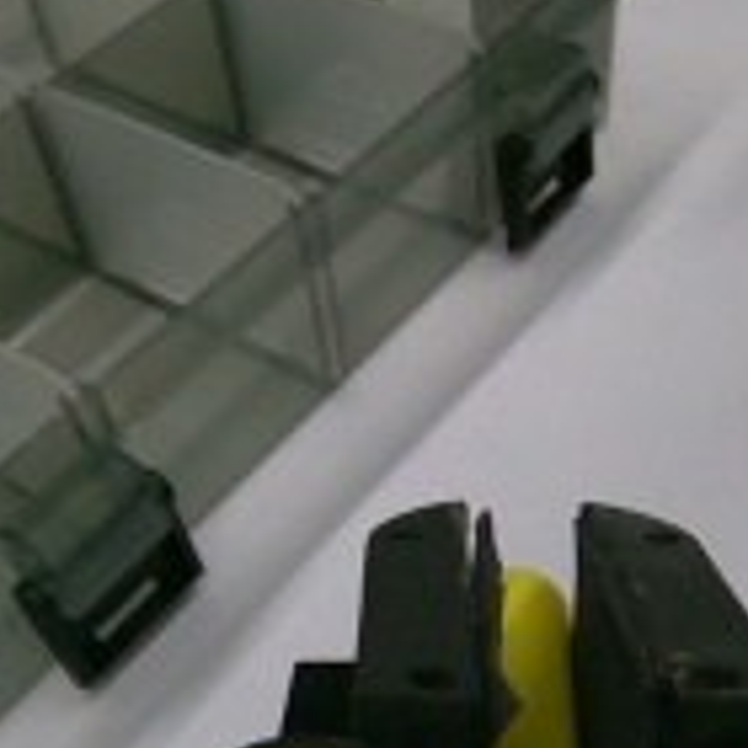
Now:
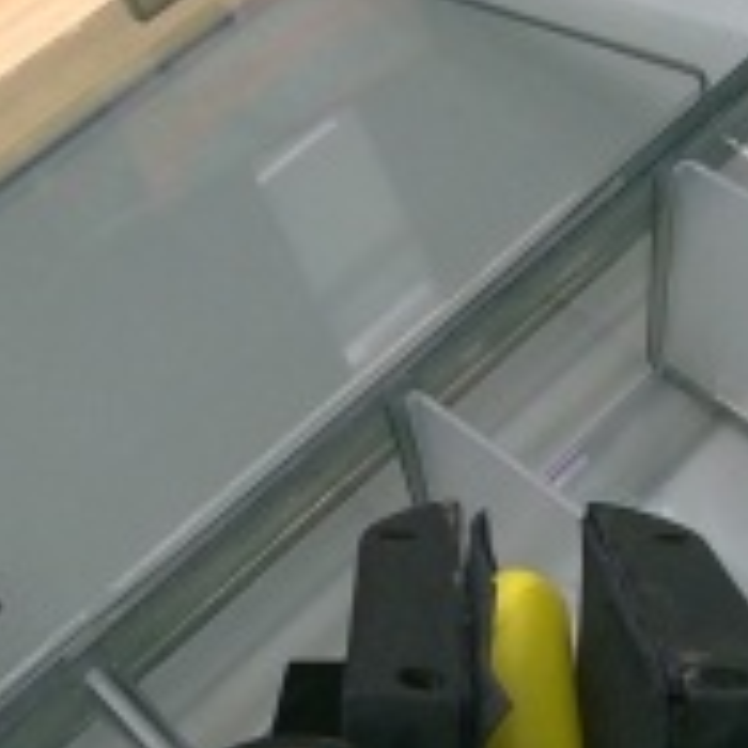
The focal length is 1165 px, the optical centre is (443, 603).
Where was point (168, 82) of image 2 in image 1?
out of view
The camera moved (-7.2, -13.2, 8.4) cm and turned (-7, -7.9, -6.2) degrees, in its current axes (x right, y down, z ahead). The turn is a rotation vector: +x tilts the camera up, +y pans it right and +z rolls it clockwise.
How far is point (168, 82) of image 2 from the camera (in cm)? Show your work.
Same point in image 1: out of view, so can't triangulate
Depth ≈ 23.4 cm
